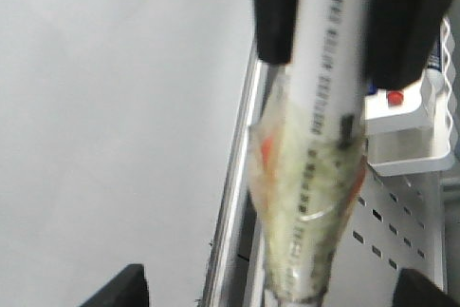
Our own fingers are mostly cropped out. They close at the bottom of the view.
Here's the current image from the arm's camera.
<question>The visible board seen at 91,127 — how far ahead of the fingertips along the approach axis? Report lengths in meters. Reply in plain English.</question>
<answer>Around 0.115 metres to go.</answer>
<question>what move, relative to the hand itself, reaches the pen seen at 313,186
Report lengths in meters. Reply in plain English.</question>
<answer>0.008 metres to the right, 0.036 metres up and 0.014 metres back, gripper frame.</answer>
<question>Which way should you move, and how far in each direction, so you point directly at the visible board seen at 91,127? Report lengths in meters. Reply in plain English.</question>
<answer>0.082 metres to the left and 0.012 metres up, then it's aligned.</answer>
